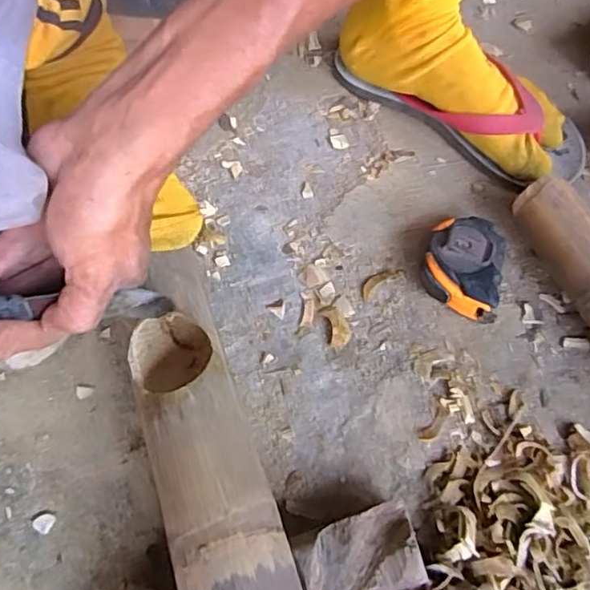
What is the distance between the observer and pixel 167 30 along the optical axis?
0.269 metres

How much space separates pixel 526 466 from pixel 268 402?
172 millimetres

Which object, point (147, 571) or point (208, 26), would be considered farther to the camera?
point (147, 571)

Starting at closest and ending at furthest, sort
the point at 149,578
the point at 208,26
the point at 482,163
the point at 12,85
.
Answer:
the point at 208,26 < the point at 12,85 < the point at 149,578 < the point at 482,163

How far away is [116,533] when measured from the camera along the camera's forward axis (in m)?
0.388

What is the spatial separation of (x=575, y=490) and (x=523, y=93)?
0.307 metres

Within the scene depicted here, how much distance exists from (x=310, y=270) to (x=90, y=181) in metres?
0.217

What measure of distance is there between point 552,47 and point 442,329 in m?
0.323

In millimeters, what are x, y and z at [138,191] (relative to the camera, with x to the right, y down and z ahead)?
(-69, -47, 274)

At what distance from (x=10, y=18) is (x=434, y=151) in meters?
0.326

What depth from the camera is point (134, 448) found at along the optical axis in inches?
16.07

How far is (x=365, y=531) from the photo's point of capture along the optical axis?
344 mm

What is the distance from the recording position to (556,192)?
1.349 feet

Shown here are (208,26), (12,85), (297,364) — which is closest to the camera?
(208,26)

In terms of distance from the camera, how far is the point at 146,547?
0.383m

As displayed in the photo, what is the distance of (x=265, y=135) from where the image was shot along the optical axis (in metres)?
0.512

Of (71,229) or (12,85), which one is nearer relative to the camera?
(71,229)

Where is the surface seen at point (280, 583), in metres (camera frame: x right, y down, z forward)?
(-0.005, 0.137, 0.303)

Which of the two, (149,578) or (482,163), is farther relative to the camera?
(482,163)

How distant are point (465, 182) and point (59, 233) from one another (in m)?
0.330

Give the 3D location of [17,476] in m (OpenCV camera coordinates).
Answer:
(-0.170, 0.110, 0.406)

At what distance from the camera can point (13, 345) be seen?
1.018ft

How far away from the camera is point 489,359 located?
1.353 ft
